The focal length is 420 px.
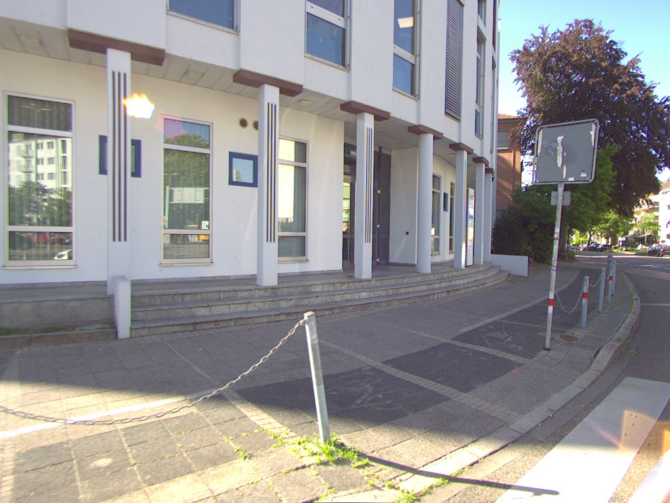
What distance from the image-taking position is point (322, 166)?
9886mm

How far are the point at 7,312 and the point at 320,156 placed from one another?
652cm

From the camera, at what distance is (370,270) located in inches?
423

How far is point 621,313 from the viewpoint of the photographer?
834 cm

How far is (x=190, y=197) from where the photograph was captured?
8202 mm

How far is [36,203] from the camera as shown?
7029 millimetres

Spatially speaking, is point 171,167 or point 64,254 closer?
point 64,254

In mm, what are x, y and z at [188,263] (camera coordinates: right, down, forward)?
(-2804, 219, 8035)

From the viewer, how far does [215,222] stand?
8341 mm

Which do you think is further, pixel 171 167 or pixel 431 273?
pixel 431 273

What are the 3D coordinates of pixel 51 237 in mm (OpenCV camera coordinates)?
(-4781, -220, 7157)

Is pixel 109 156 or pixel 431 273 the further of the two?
pixel 431 273

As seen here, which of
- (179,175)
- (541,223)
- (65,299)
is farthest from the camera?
(541,223)

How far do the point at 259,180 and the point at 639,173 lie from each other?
94.8 ft

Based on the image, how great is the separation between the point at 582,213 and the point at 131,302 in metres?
22.2

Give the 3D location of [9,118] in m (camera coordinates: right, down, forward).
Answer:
(-5.17, -2.03, 6.71)

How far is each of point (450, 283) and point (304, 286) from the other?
183 inches

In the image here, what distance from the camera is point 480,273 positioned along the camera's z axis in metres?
12.6

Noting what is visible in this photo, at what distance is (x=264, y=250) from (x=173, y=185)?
2.26m

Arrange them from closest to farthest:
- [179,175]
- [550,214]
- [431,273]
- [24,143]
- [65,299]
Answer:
1. [65,299]
2. [24,143]
3. [179,175]
4. [431,273]
5. [550,214]

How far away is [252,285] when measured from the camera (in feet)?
23.9

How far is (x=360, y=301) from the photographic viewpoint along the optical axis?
788 cm

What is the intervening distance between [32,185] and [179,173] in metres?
2.31
